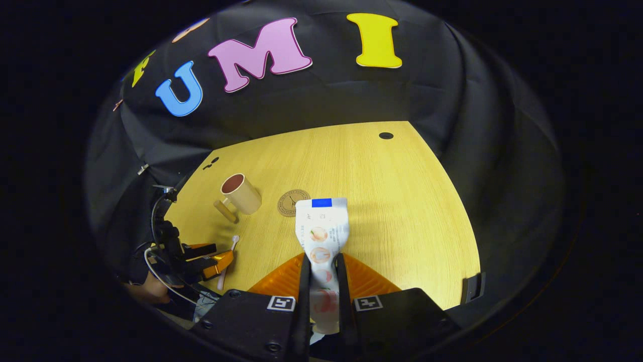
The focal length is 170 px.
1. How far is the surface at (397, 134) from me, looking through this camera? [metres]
0.543 metres
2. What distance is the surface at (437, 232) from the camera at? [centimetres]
25.7 centimetres
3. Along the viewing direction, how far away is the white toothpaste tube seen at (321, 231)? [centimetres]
12.6 centimetres
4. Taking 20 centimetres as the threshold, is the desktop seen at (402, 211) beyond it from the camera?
yes
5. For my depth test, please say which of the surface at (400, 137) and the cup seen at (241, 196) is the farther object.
the surface at (400, 137)
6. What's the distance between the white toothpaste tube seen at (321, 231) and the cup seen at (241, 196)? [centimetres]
31.3 centimetres
